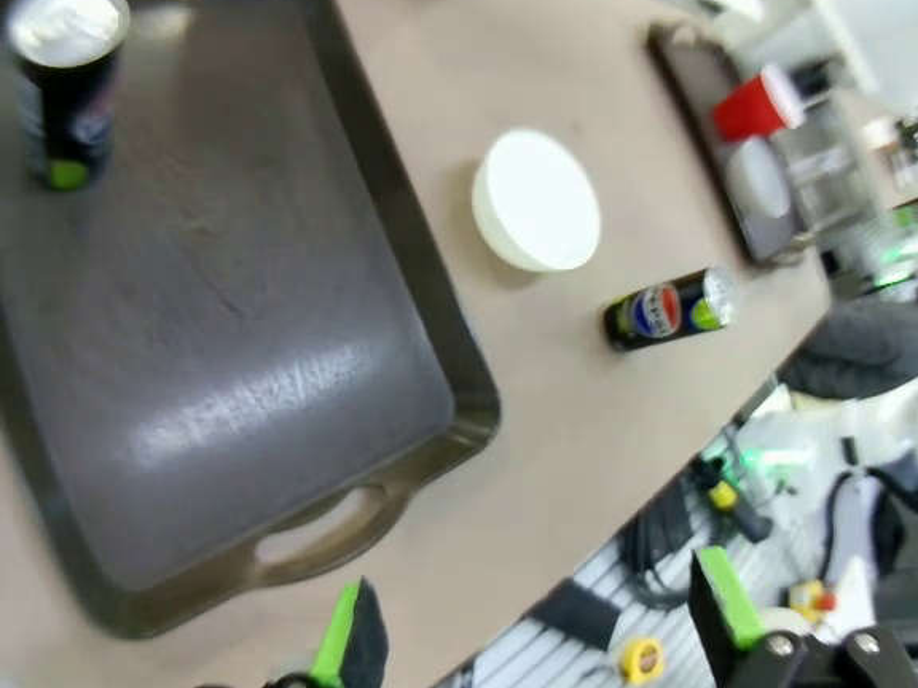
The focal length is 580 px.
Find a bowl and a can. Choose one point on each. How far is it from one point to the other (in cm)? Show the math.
Bowl: at (533, 195), depth ≈ 42.3 cm
Can: at (692, 304), depth ≈ 42.5 cm
Gap in the image plane ≈ 14.7 cm
Depth gap = 42.5 - 42.3 = 0.2 cm
Straight-line distance = √(gap in the image plane² + depth gap²) = √(14.7² + 0.2²) = 14.7 cm
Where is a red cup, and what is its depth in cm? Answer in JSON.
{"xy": [767, 105], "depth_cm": 67.3}
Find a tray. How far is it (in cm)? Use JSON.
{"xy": [239, 349], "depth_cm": 30.6}
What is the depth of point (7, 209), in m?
0.219
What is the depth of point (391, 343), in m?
0.374
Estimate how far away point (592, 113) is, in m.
0.573
